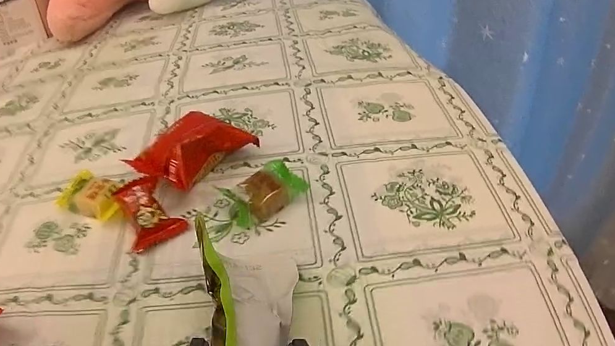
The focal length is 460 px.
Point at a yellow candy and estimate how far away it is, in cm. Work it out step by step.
Location: (86, 195)
Edge pixels: (83, 215), (97, 177)
Span in pixels = sqrt((97 - 83)^2 + (215 - 177)^2) = 40 px
Physical span ≈ 2.4 cm
Depth = focal length * physical span / span in pixels = 460 * 2.4 / 40 = 27.6 cm
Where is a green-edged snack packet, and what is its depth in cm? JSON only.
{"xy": [216, 279], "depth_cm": 14.8}
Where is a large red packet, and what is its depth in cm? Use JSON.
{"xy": [199, 139], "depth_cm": 25.1}
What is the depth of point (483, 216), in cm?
21.5
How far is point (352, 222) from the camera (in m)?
0.226
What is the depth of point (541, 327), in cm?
16.7
